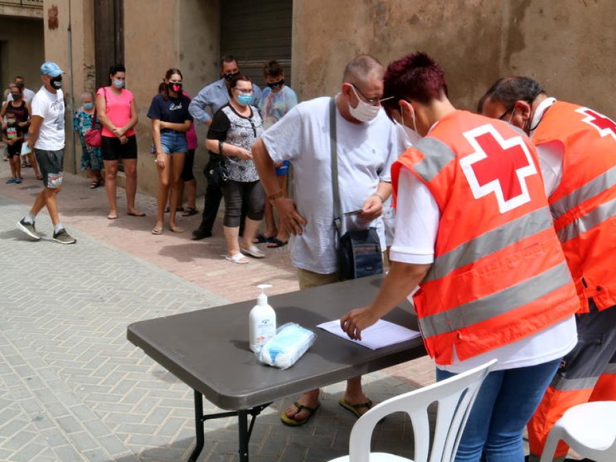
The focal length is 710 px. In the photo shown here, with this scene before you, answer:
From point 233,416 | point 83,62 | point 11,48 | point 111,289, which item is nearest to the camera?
point 233,416

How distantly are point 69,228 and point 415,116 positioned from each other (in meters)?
7.66

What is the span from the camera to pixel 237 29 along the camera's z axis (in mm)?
10570

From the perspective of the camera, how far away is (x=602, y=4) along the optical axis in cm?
536

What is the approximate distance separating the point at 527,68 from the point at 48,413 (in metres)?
4.56

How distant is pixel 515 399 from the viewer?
240 cm

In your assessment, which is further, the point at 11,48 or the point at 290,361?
the point at 11,48

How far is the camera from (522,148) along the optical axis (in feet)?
7.46

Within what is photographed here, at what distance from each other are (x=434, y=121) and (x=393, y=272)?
0.53 m

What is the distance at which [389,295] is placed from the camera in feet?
7.51

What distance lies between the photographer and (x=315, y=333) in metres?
2.73

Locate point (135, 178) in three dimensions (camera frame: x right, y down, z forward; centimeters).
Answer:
(-238, -73, 982)

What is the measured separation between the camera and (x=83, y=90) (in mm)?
13732

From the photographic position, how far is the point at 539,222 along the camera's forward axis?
2262 mm

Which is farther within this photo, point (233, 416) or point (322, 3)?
point (322, 3)

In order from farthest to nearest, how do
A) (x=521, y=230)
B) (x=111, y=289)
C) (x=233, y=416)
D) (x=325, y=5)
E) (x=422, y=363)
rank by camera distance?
(x=325, y=5) > (x=111, y=289) > (x=422, y=363) > (x=233, y=416) > (x=521, y=230)

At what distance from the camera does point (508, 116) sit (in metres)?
2.98

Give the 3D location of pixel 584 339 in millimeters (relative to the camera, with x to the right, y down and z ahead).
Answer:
(1150, 450, 2942)

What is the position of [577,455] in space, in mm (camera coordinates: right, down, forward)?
(1362, 1136, 3576)

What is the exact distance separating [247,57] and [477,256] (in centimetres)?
867

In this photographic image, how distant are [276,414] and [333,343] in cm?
158

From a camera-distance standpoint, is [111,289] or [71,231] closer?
[111,289]

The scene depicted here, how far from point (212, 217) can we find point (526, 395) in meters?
6.62
